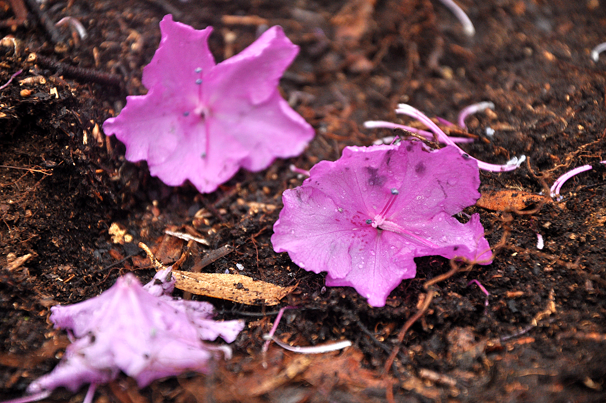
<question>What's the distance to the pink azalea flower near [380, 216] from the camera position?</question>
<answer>0.138m.</answer>
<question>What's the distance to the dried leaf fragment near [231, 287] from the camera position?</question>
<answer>0.137m.</answer>
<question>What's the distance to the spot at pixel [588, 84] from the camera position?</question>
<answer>0.163m.</answer>
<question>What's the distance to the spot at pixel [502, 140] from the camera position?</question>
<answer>0.155m.</answer>
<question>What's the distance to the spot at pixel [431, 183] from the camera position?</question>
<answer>0.135m.</answer>
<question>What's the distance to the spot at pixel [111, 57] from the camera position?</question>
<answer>0.158m.</answer>
